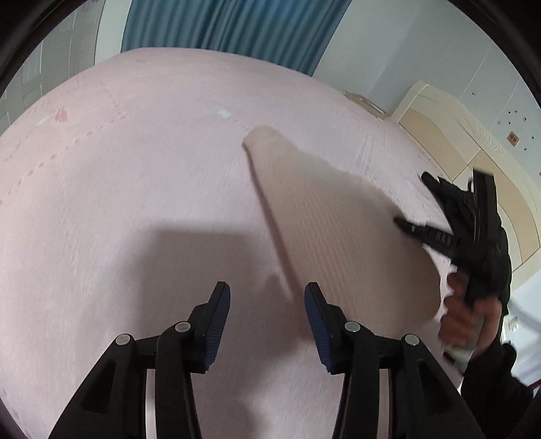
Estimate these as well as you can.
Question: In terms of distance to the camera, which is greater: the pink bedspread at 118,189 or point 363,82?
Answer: Farther: point 363,82

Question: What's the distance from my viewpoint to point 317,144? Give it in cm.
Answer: Around 40.7 centimeters.

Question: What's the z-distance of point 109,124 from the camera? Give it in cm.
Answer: Around 24.2 centimeters.

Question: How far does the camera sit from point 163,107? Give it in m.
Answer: I'd say 0.312 meters.

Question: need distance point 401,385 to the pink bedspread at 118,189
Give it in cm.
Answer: It's about 27.7 centimeters.

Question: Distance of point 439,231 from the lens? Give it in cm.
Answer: Around 16.5 centimeters.

